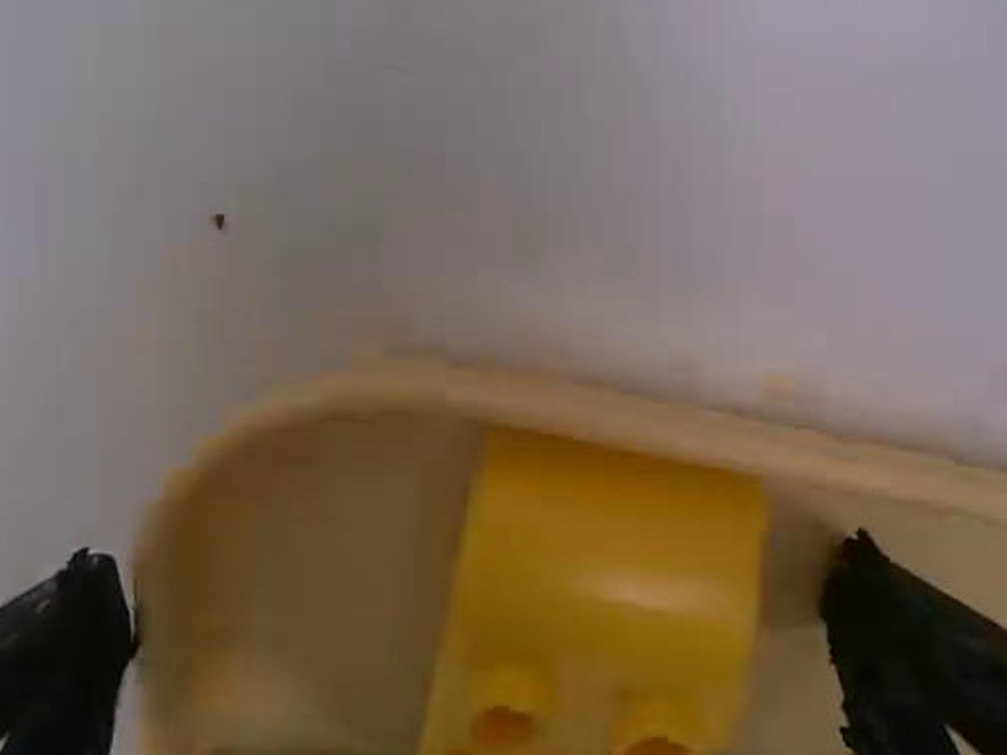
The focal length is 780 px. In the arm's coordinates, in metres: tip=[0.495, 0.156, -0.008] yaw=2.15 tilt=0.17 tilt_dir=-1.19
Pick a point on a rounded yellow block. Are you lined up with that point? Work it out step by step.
Rounded yellow block: pixel (605, 569)
Spot straight below the gripper: (467, 597)
Error right in the image ≈ 0.016 m
Error up in the image ≈ 0.015 m
Image right, in the arm's axes = (cos(yaw), sin(yaw)) = (cos(2.15), sin(2.15)) = (-0.547, 0.837)
Image up, in the arm's axes = (-sin(yaw), cos(yaw)) = (-0.837, -0.547)
Move = error right · image right + error up · image up = 0.016 · (-0.547, 0.837) + 0.015 · (-0.837, -0.547) = (-0.021, 0.005) m
Target = tip + move = (0.495, 0.156) + (-0.021, 0.005) = (0.474, 0.161) m
Length of the move = √((-0.021)² + 0.005²) = 0.022 m
Lined up (within 0.02 m)? 0.022 ≥ 0.02, so no
